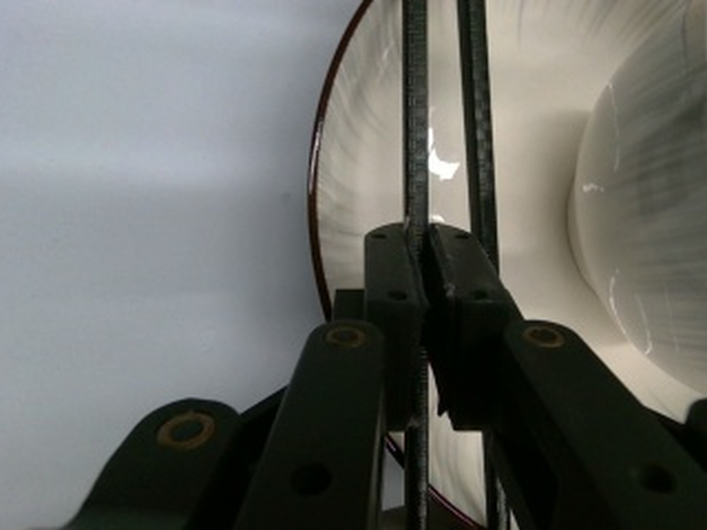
Input: Report the depth value at the point at <650, 133>.
[A] 2.7 centimetres [B] 9.6 centimetres [C] 6.3 centimetres [D] 4.2 centimetres
Output: [B]
Input: I want to know how far the point at <89, 54> is from the point at <87, 111>.
Output: 1.4 centimetres.
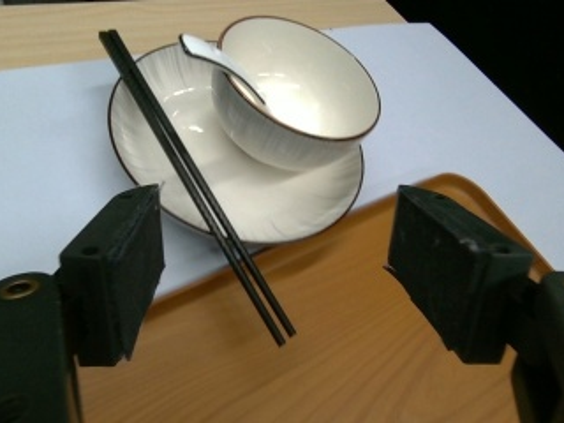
Input: Report the depth value at the point at <337, 302>.
[A] 45.3 centimetres [B] 13.8 centimetres [C] 25.0 centimetres
Output: [C]
Input: I want to know how far the point at <85, 46> is from the point at <302, 339>.
[A] 28.7 centimetres [B] 16.2 centimetres
Output: [A]
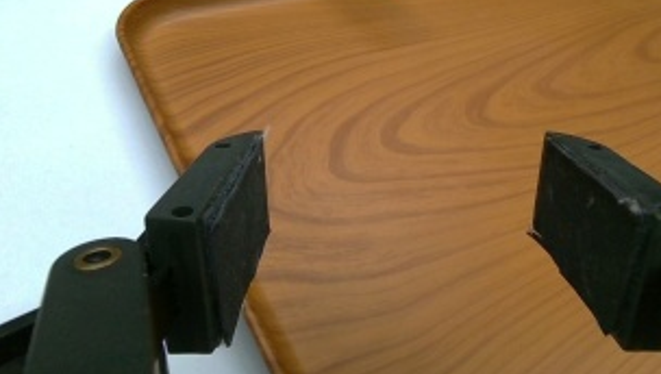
Input: Report the depth value at the point at <559, 168>.
[A] 28.3 centimetres [B] 15.8 centimetres [C] 8.8 centimetres [D] 4.9 centimetres
Output: [C]
Input: I want to know how far the point at <72, 70> is from the point at <457, 90>.
[A] 16.8 centimetres [B] 25.5 centimetres [C] 7.3 centimetres [D] 11.0 centimetres
Output: [A]
